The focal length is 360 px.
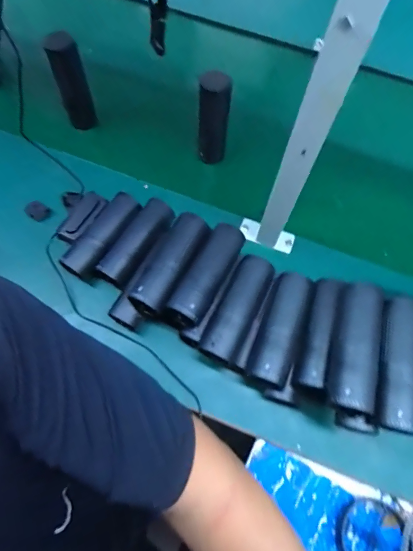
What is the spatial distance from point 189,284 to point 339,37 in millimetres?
328

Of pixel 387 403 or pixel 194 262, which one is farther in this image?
pixel 194 262

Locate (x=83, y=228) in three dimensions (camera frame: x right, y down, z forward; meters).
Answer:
(-0.213, -0.082, 0.618)

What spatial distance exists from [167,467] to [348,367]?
10.09 inches

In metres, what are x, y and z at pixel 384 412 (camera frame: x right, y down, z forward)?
(0.207, 0.160, 0.417)

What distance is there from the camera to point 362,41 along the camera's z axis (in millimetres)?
308

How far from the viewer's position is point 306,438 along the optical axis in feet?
1.766

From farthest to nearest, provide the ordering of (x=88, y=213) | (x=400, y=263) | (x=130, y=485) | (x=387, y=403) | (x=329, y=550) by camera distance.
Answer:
(x=400, y=263)
(x=88, y=213)
(x=329, y=550)
(x=387, y=403)
(x=130, y=485)

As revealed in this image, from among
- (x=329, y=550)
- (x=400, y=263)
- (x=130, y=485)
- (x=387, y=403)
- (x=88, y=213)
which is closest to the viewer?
(x=130, y=485)

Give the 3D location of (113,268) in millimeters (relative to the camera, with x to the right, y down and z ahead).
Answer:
(-151, -12, 579)

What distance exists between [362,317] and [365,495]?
0.271 meters

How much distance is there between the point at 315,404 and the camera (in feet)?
1.789

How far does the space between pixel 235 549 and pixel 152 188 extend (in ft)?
1.884

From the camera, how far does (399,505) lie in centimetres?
51.4

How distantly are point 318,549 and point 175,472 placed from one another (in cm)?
35.7

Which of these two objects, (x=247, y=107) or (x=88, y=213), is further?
(x=247, y=107)

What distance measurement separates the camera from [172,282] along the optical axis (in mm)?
516

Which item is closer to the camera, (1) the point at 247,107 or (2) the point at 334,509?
(2) the point at 334,509

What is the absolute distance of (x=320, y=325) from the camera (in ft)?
1.637

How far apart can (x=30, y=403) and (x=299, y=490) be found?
448 mm

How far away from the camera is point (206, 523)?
0.932 ft

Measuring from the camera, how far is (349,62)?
0.325 meters

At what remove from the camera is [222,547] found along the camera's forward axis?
28.7 cm
